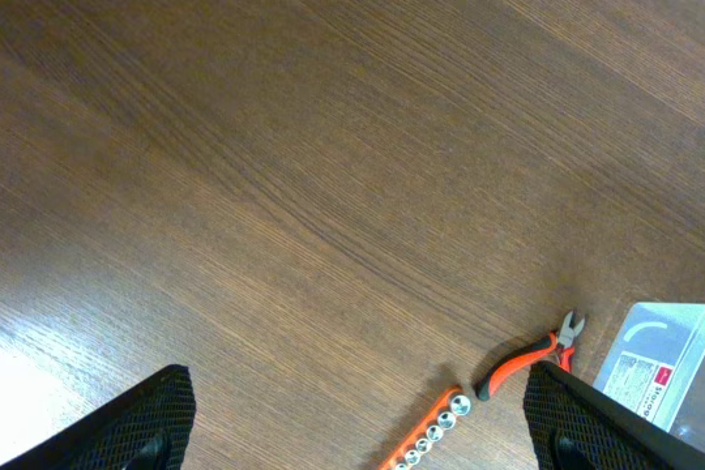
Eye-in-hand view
Q1. In the camera's frame, with x right, y up, z forward, what is the (x, y, z) position of the handle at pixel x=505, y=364 in metres?
A1. (0.119, -0.108, 0.352)

